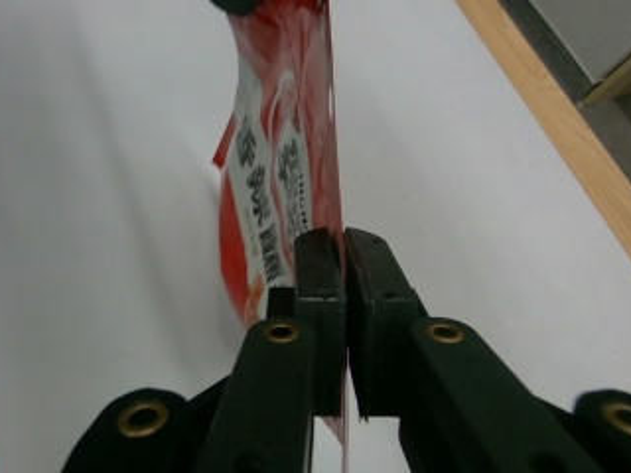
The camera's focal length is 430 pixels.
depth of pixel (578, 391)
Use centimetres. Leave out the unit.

32.5

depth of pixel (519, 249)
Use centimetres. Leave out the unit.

36.6

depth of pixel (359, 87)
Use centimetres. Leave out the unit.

40.0

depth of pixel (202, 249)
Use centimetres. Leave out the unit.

30.3

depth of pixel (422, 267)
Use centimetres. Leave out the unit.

33.8

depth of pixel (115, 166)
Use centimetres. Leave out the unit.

31.3

